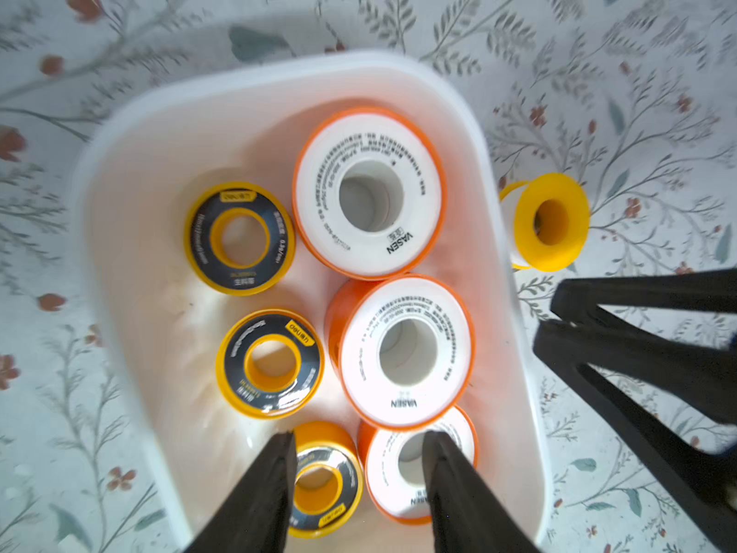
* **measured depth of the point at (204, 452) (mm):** 147
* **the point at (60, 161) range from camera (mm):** 148
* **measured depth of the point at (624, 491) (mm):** 254
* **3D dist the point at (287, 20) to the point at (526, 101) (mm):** 153
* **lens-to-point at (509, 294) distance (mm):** 139
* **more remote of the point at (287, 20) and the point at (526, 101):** point at (526, 101)
